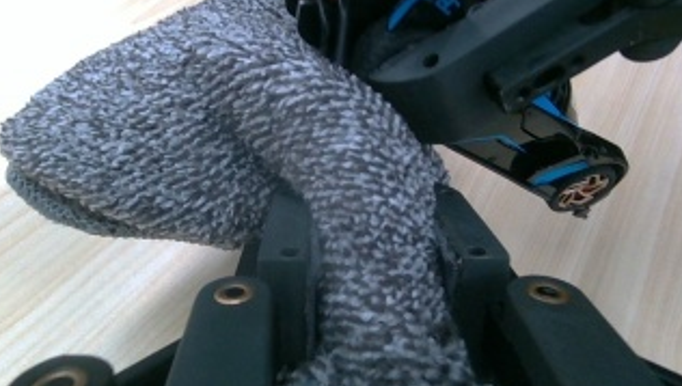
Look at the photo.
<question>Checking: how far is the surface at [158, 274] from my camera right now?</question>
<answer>0.199 m</answer>
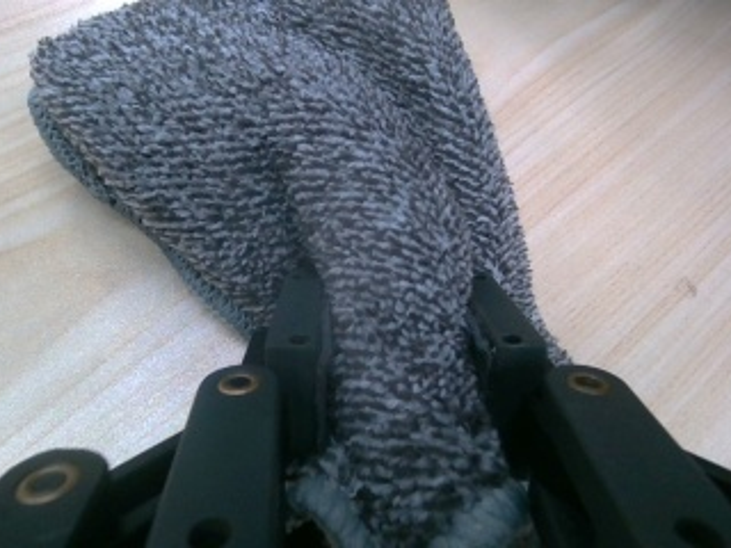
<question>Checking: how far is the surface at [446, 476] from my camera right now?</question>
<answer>0.071 m</answer>
